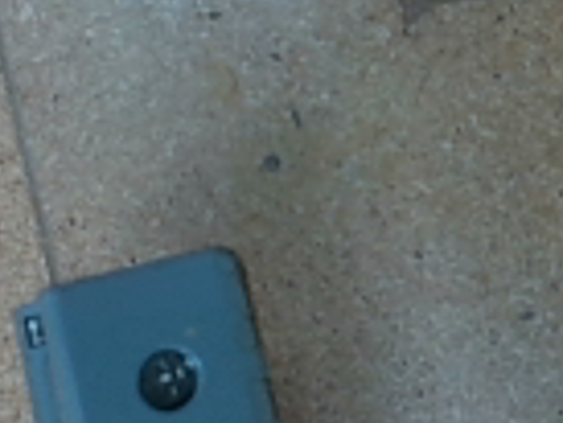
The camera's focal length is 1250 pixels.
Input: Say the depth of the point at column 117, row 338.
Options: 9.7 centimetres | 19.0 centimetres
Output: 19.0 centimetres
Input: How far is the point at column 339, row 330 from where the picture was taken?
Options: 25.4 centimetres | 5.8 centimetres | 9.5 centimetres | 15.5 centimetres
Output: 25.4 centimetres
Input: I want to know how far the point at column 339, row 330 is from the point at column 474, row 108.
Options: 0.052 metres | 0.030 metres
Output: 0.052 metres
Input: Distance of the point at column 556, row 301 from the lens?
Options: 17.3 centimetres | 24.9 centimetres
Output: 24.9 centimetres
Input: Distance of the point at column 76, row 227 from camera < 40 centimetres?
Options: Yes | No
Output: Yes
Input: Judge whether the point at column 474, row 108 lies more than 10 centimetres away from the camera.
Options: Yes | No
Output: Yes
